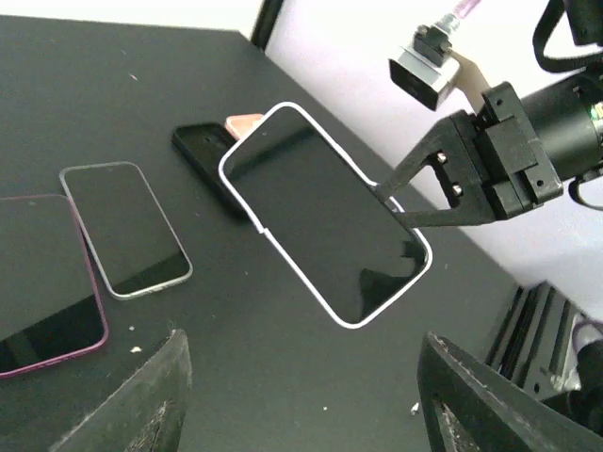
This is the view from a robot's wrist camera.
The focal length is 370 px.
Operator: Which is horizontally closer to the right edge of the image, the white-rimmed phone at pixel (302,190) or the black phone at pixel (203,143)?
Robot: the white-rimmed phone
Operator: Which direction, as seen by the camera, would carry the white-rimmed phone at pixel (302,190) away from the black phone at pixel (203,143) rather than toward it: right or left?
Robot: right
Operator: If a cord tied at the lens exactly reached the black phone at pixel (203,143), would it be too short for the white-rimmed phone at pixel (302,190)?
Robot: no
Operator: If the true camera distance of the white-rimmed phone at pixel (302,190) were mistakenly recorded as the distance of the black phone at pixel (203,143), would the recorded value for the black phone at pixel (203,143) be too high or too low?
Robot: too low
